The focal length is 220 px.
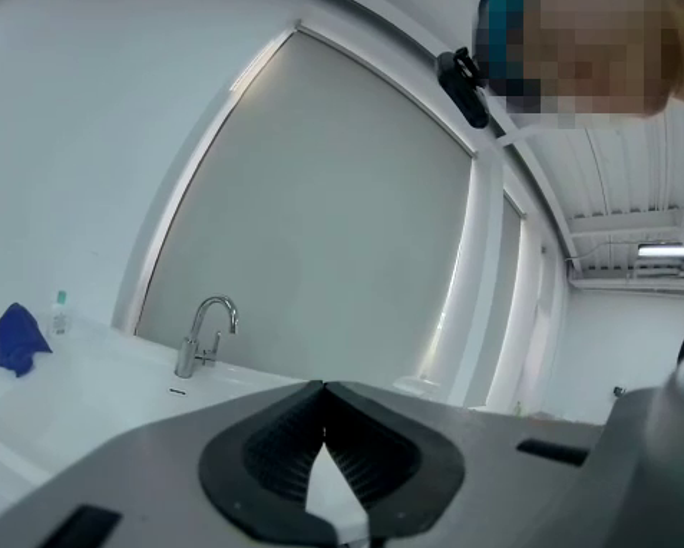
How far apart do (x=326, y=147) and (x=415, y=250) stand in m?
0.73

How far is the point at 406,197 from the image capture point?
1.19 meters

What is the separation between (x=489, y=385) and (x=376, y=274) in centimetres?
171.8

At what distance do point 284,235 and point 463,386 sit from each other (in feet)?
4.59

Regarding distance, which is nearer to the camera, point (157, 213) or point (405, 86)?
point (157, 213)

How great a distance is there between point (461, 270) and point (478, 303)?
25.4 cm

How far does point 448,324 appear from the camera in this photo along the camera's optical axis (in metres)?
1.33

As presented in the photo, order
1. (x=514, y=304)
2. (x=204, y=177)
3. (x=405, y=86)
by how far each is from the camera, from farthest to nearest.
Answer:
(x=514, y=304), (x=405, y=86), (x=204, y=177)

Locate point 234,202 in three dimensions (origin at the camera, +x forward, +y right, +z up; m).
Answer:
(0.763, -0.416, 0.281)

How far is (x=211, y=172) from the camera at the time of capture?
0.72 m

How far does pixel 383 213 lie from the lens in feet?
3.62

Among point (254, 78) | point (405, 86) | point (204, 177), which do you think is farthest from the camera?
point (405, 86)

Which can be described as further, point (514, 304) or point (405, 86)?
point (514, 304)

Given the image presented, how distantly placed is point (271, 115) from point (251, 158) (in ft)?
0.83

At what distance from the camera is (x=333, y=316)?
96.8 centimetres

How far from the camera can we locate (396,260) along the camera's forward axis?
114.6 centimetres

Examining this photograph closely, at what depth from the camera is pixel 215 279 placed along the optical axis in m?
0.73

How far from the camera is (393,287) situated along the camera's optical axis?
1.14 m

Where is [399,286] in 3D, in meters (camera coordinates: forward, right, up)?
(1.157, 0.310, -0.065)

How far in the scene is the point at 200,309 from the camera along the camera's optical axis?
49.2 cm

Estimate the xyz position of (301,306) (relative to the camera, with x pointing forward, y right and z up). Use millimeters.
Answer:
(895, -169, -137)

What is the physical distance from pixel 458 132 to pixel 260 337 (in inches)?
77.12

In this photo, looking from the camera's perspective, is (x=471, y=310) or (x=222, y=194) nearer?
(x=222, y=194)
